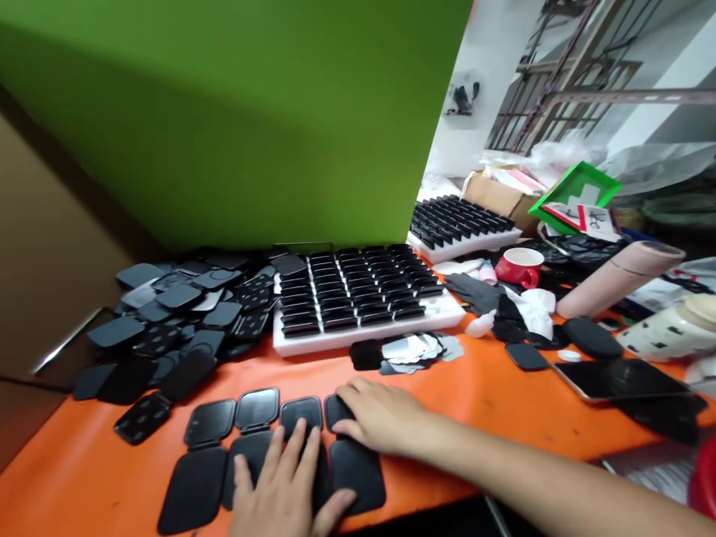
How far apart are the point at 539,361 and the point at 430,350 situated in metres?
0.20

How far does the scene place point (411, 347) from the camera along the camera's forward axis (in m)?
0.42

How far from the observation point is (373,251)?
576 millimetres

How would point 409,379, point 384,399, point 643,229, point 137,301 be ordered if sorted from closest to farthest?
1. point 384,399
2. point 409,379
3. point 137,301
4. point 643,229

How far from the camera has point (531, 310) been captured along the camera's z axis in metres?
0.48

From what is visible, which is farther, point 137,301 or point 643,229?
point 643,229

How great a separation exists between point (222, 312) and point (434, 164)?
1.02 metres

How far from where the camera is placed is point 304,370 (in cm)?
40.0

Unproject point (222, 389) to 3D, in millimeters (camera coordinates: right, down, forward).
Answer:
(-209, 250, 373)

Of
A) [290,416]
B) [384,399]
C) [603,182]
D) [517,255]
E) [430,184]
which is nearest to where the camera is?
[384,399]

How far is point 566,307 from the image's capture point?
0.48 metres

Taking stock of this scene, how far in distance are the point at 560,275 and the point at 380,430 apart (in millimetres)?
637

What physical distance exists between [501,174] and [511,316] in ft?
1.95

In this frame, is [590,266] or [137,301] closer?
[137,301]

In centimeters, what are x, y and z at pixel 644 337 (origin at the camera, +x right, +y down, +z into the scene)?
(52.2, 16.7, 41.1)

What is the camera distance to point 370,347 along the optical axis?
1.396 feet

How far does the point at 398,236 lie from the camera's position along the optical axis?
601 mm

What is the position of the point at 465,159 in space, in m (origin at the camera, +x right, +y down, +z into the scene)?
(0.470, -0.632, 1.003)

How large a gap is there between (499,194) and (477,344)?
23.99 inches

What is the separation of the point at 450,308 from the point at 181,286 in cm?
52.4

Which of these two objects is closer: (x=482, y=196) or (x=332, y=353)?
(x=332, y=353)

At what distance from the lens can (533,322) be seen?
1.523 ft

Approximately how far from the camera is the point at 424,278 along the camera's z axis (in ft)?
1.63
